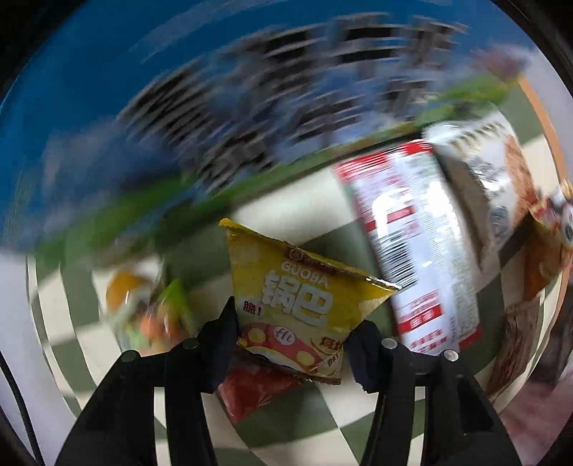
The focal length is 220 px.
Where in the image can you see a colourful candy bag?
(150,312)

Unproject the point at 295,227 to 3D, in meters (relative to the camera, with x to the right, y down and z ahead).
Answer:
(0.006, -0.011, 0.148)

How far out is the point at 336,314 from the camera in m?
0.09

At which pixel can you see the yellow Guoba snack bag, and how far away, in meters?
[304, 297], 0.098 meters

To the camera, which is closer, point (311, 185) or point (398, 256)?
point (398, 256)

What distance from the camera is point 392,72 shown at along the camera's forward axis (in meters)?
0.07

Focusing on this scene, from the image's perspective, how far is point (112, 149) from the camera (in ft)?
0.19

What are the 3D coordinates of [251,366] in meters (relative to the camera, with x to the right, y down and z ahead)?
(-0.020, 0.071, 0.113)

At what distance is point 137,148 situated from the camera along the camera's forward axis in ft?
0.21

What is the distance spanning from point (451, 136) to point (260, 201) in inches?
6.05

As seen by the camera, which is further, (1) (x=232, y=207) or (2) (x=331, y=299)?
(1) (x=232, y=207)

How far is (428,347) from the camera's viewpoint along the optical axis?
0.357ft

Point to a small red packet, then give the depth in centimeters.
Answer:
(254, 386), 11.3 centimeters

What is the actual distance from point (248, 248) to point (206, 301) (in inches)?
2.91

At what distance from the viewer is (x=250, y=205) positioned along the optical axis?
0.501 ft

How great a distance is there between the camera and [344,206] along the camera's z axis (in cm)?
14.6

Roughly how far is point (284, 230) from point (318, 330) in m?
0.07

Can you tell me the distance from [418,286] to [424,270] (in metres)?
0.01

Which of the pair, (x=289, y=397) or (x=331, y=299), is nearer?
(x=331, y=299)

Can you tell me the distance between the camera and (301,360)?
9.6cm
